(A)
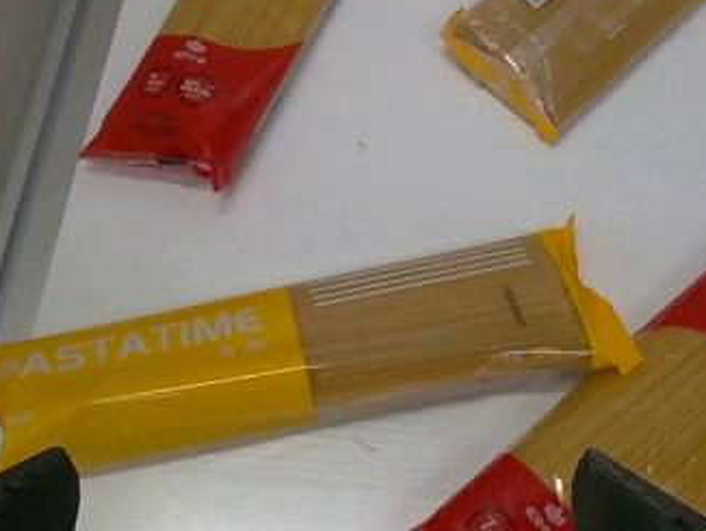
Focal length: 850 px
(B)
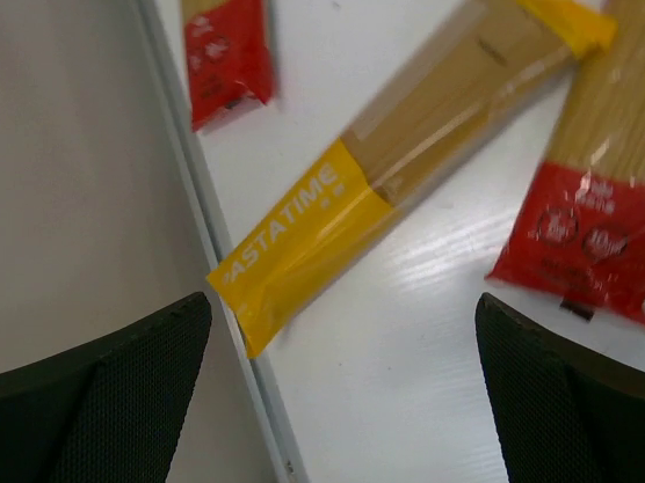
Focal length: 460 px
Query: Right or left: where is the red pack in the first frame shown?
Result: left
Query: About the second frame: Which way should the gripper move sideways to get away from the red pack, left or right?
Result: left
